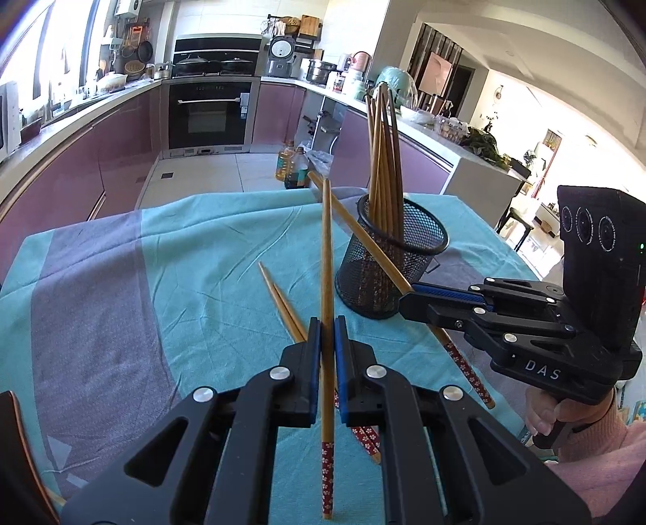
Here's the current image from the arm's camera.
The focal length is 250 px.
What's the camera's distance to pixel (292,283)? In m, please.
0.2 meters
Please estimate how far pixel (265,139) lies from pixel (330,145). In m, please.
0.8 meters
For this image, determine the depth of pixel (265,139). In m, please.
2.0 meters
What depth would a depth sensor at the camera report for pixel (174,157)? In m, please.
1.8 meters
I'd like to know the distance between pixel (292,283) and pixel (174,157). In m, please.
2.2 meters
